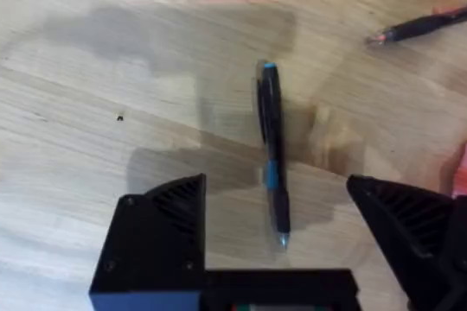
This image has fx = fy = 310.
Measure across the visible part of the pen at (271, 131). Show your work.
True size ≈ 14.4 cm
Edges: (266, 63), (280, 243)
Size in the image = √((280 - 266)² + (243 - 63)²) = 181 px
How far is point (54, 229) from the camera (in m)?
0.232
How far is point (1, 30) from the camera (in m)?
0.196
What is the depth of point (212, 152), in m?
0.234
